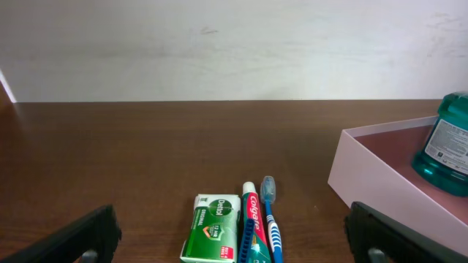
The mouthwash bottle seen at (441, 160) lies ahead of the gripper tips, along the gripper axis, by 20.7cm.
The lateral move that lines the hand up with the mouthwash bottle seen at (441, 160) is 28.9cm to the right.
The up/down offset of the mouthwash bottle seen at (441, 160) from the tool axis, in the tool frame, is 10.7cm down.
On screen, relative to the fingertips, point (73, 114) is higher.
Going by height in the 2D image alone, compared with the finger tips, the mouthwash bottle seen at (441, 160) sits higher.
